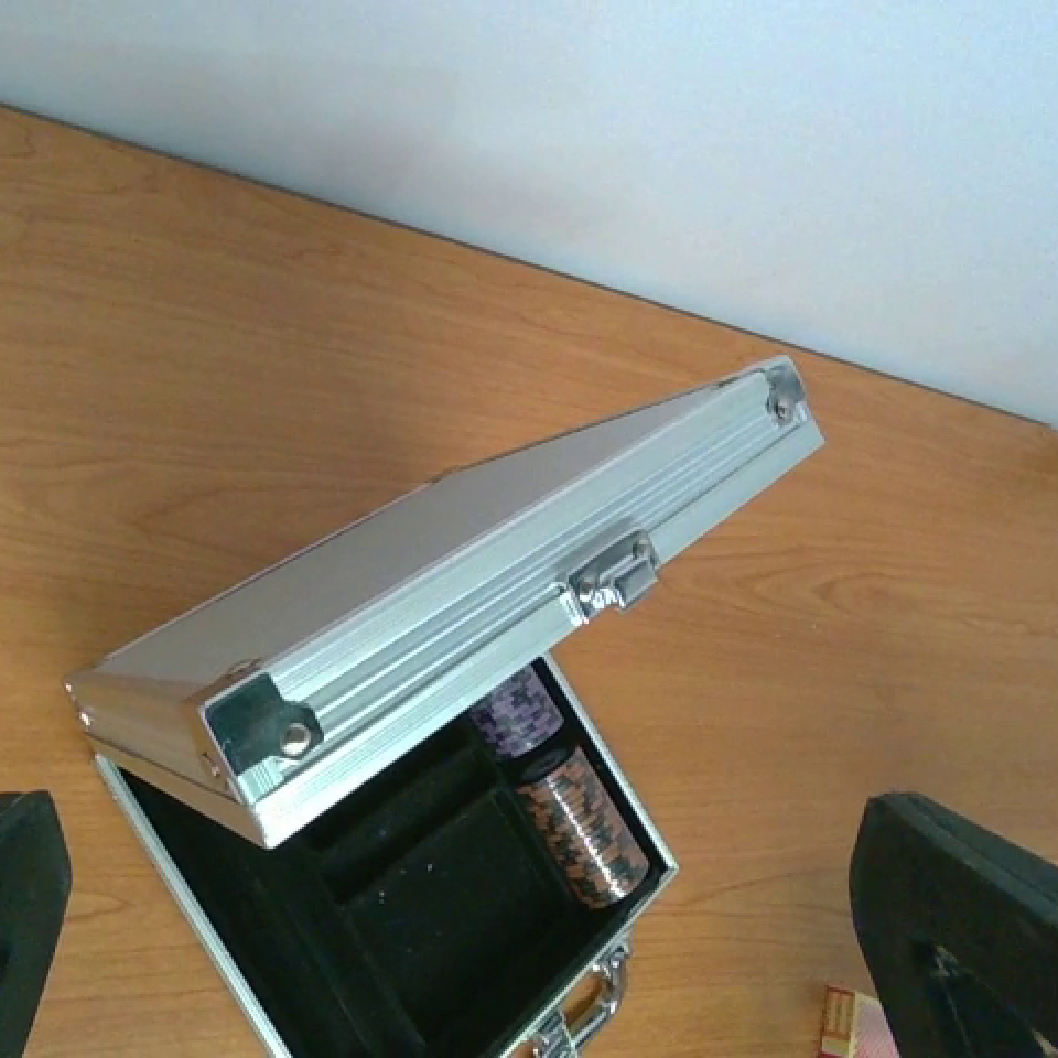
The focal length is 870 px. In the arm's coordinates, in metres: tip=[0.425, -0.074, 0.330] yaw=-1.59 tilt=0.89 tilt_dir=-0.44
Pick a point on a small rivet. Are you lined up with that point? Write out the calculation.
Small rivet: at (296, 739)
Going straight down, the gripper lands at: (270, 847)
Error right in the image ≈ 0.003 m
Error up in the image ≈ 0.020 m
Image right, in the arm's axes = (cos(yaw), sin(yaw)) = (cos(-1.59), sin(-1.59)) = (-0.019, -1.000)
Image up, in the arm's axes = (-sin(yaw), cos(yaw)) = (1.000, -0.019)
Move = error right × image right + error up × image up = 0.003 × (-0.019, -1.000) + 0.020 × (1.000, -0.019) = (0.020, -0.003) m
Goal = tip + move = (0.425, -0.074) + (0.020, -0.003) = (0.445, -0.077) m
Distance to move = √(0.020² + (-0.003)²) = 0.02022 m
Lined up (within 0.02 m)? 0.02022 ≥ 0.02, so no
